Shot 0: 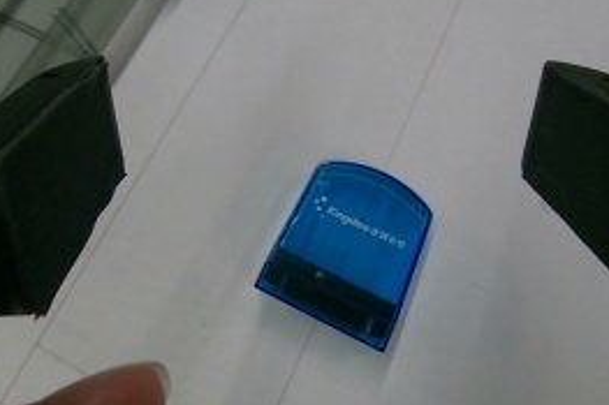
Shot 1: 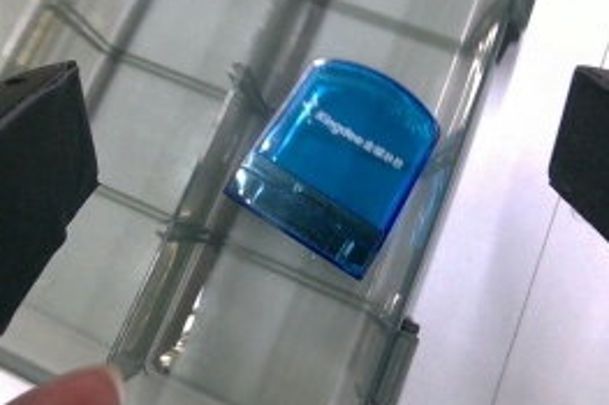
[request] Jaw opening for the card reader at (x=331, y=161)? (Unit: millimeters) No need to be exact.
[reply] Best guess: 48 millimeters.
